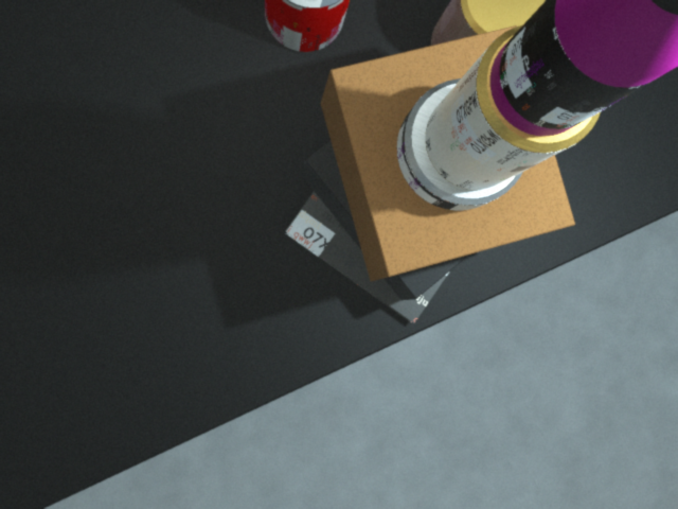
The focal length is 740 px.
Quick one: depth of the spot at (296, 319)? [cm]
about 66.2 cm
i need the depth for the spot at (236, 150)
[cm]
about 66.8 cm
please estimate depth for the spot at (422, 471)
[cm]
about 134.3 cm
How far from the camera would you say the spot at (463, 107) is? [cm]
about 39.2 cm
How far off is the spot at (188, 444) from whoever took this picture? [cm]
about 130.3 cm
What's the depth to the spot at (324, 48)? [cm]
about 68.4 cm
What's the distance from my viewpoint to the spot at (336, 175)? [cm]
about 59.9 cm
